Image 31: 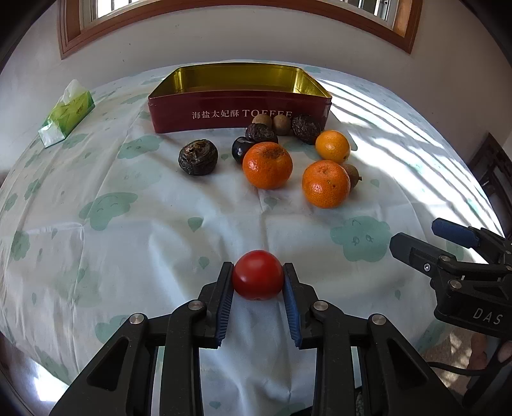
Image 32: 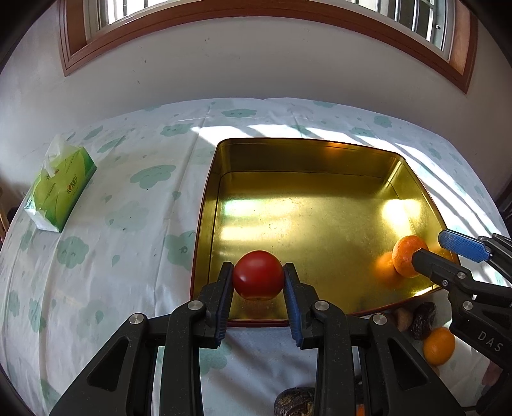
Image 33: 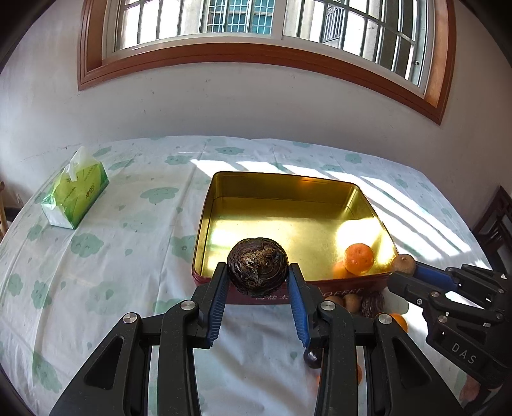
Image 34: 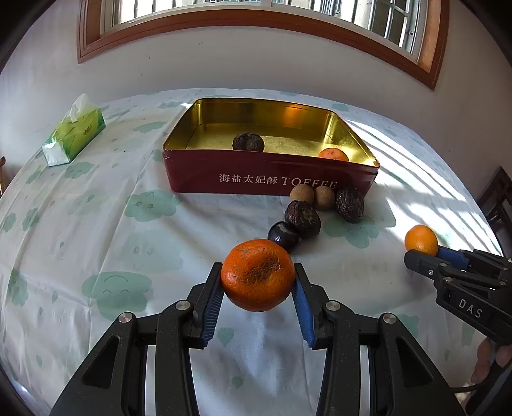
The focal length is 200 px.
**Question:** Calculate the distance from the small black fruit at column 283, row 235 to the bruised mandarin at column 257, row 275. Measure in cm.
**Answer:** 6.1 centimeters.

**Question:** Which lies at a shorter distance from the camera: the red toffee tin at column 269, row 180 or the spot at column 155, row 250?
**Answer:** The spot at column 155, row 250.

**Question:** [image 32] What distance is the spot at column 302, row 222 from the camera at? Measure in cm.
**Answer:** 19.3 centimeters.

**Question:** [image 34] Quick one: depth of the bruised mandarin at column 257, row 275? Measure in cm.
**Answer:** 9.4 centimeters.

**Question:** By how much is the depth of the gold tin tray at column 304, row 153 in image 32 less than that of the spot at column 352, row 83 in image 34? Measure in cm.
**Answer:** 33.0 centimeters.

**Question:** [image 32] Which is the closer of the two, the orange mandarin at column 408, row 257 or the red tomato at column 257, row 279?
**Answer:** The red tomato.

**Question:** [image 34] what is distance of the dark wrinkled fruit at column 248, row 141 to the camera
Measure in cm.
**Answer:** 22.6 centimeters.

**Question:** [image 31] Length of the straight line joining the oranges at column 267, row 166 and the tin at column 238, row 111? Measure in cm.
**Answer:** 10.6 centimeters.

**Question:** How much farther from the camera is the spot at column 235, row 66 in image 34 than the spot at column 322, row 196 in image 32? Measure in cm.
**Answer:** 30.3 centimeters.

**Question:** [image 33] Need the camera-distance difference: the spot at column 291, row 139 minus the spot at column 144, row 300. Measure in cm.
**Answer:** 45.9 centimeters.

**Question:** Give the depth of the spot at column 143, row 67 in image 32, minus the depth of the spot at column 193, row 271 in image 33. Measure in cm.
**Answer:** 22.5 centimeters.

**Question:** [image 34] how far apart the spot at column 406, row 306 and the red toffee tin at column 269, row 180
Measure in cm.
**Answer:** 18.5 centimeters.

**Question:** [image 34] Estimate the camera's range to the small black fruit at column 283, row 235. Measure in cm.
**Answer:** 15.0 centimeters.

